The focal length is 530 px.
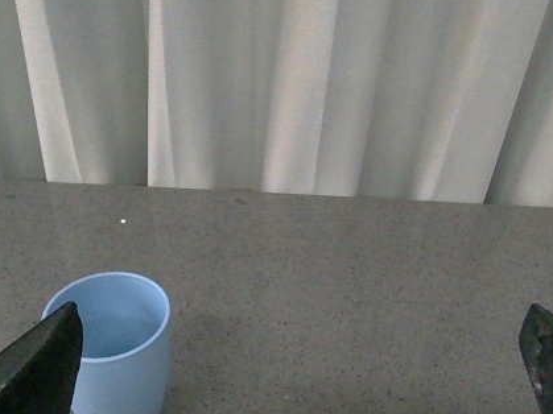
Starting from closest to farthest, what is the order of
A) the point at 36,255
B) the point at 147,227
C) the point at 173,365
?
the point at 173,365, the point at 36,255, the point at 147,227

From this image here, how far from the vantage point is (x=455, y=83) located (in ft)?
1.948

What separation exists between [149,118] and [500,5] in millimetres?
392

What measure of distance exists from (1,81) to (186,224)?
0.290 m

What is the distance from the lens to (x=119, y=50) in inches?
23.80

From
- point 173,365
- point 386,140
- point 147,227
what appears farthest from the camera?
point 386,140

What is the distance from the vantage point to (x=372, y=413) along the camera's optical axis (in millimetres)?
401

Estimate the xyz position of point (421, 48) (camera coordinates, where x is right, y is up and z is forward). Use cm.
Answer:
(16.0, 17.6, 59.3)

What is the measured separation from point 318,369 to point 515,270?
0.870ft

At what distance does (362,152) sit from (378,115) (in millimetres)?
48

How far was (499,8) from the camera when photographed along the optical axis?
0.538m

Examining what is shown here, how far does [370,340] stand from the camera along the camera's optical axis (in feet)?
1.530

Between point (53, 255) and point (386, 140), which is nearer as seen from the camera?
point (53, 255)

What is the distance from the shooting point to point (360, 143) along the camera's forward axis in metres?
0.643

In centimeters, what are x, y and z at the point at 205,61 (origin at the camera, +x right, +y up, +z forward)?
(-8.0, 16.3, 58.5)

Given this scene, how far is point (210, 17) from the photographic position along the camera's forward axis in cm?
56.2

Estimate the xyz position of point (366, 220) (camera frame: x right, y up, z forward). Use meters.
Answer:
(0.107, -0.017, 0.639)

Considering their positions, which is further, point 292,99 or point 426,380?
point 292,99

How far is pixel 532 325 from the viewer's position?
0.099 metres

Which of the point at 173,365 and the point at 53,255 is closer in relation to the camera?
the point at 173,365

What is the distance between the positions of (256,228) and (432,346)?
236 millimetres

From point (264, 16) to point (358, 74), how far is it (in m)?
0.121

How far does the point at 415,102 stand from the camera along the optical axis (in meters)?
0.633
